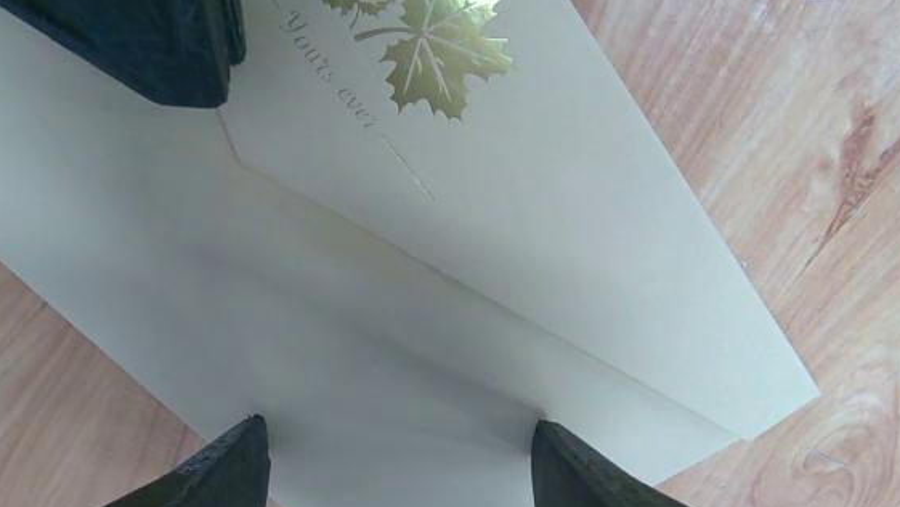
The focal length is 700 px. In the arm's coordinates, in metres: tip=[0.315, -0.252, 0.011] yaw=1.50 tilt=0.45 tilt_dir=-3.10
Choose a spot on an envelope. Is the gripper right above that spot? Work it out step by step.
Envelope: at (425, 273)
Spot straight below the gripper: (401, 430)
Offset right in the picture ≈ 0.004 m
Offset up in the picture ≈ 0.036 m
Picture right, in the arm's axes = (cos(yaw), sin(yaw)) = (cos(1.50), sin(1.50)) = (0.071, 0.997)
Picture up, in the arm's axes = (-sin(yaw), cos(yaw)) = (-0.997, 0.071)
Move = offset right × picture right + offset up × picture up = 0.004 × (0.071, 0.997) + 0.036 × (-0.997, 0.071) = (-0.036, 0.007) m
Target = tip + move = (0.315, -0.252) + (-0.036, 0.007) = (0.279, -0.245) m
Distance to move = √((-0.036)² + 0.007²) = 0.037 m
Lined up (within 0.02 m)? 0.037 ≥ 0.02, so no
